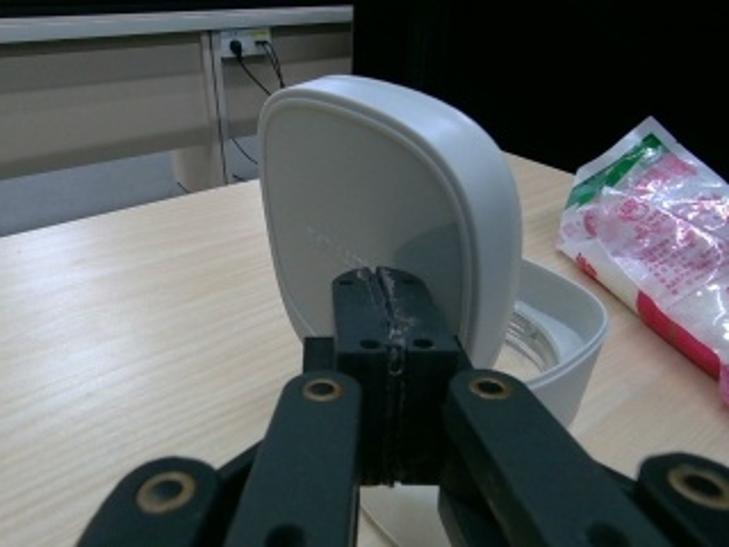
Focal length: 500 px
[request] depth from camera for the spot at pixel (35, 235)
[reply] 40.8 centimeters
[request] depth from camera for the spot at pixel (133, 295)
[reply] 34.0 centimeters
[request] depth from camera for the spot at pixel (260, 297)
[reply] 34.6 centimeters
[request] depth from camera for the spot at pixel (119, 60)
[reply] 141.1 centimeters
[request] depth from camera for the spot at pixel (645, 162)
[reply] 39.0 centimeters
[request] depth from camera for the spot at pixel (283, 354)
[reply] 29.6 centimeters
